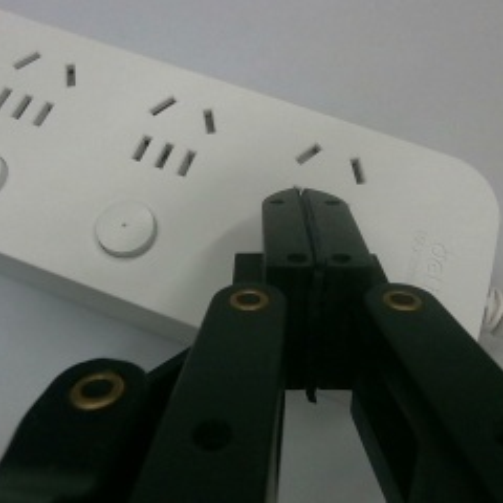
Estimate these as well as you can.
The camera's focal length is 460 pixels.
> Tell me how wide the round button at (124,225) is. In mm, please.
That'd be about 15 millimeters.
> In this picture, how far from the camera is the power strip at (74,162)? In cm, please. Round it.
About 12 centimeters.
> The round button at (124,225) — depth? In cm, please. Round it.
It's roughly 11 centimeters from the lens.
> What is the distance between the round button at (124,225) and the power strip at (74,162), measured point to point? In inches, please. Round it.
My estimate is 1 inch.
